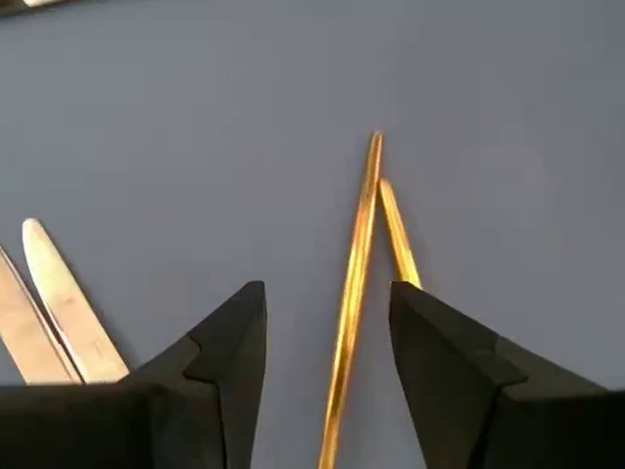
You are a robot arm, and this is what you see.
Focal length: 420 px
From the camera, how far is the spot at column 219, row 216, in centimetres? 17
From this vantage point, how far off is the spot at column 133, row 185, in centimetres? 18
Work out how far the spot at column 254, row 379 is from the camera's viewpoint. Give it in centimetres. 8
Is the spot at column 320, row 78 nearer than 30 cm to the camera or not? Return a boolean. True
